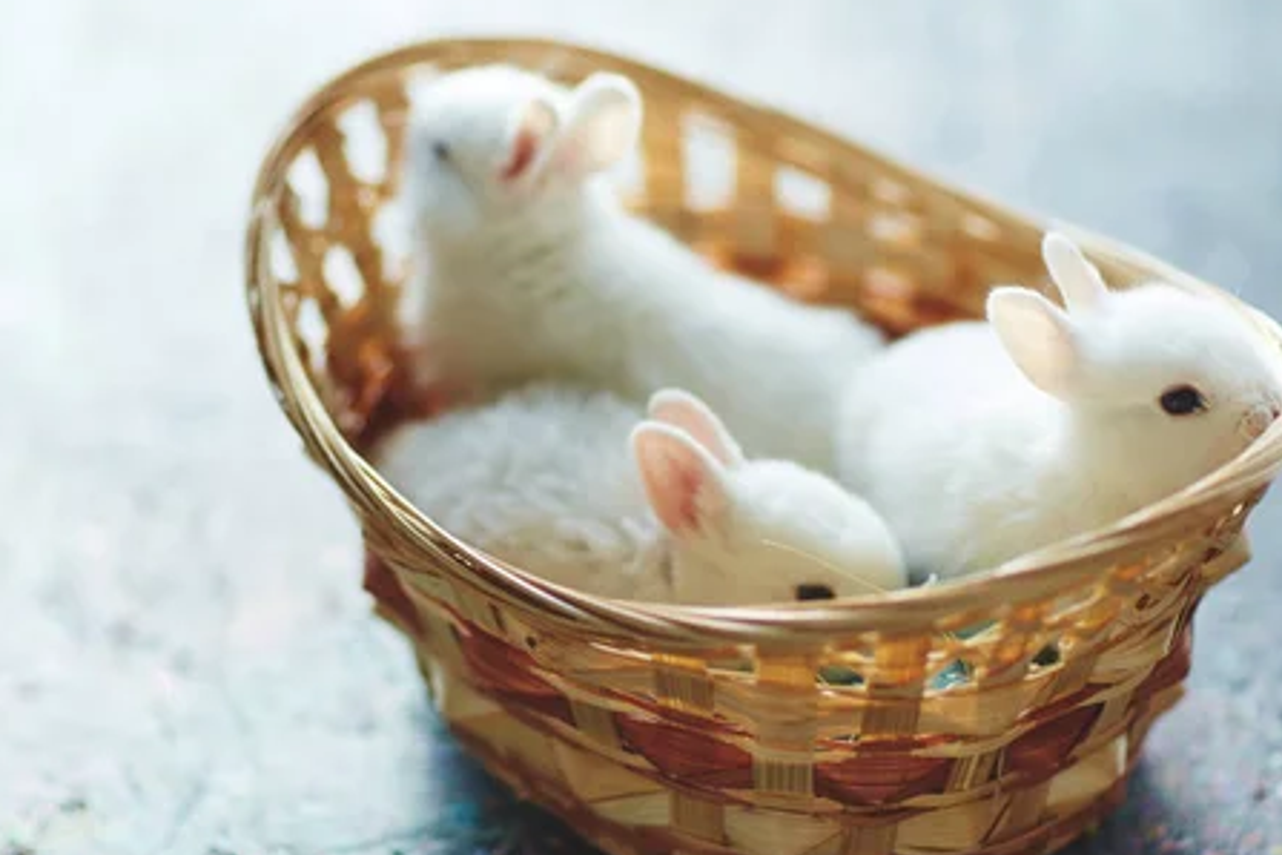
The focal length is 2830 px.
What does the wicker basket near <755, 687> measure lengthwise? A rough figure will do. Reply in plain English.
Roughly 23 cm.
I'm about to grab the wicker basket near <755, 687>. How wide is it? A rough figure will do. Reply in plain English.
My estimate is 16 cm.
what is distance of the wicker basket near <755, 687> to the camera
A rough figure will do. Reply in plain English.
Roughly 58 cm from the viewpoint.
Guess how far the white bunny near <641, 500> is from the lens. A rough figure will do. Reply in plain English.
The depth is 67 cm.
